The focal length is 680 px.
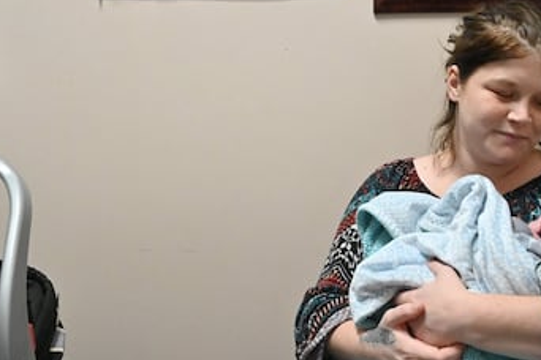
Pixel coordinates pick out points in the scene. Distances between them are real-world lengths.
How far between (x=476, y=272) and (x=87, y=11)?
1.09 meters

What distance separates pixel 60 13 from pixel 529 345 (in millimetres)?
1252

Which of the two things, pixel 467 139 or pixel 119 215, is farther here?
pixel 119 215

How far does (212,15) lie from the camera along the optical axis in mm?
1535

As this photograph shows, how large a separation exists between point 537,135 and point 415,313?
382 millimetres

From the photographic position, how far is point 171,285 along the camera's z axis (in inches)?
61.0

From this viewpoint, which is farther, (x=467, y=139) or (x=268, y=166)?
(x=268, y=166)

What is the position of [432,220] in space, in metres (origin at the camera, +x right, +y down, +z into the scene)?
(0.24, 0.06, 0.99)

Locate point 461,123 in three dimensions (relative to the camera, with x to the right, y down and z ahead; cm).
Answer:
(32, -9, 111)

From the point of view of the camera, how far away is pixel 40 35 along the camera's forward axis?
5.25ft

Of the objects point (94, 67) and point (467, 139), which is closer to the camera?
point (467, 139)

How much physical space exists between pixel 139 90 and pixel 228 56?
0.22 metres

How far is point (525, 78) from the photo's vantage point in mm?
1014

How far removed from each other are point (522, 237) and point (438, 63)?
0.64 meters

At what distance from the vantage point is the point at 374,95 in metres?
1.48

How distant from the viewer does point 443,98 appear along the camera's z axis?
4.76 feet

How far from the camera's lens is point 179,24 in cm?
155

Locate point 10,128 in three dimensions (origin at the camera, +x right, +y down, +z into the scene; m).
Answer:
(-0.58, -0.12, 1.61)

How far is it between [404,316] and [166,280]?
0.77 meters

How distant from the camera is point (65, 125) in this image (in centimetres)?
159

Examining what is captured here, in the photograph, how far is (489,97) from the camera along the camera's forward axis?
1.04 metres
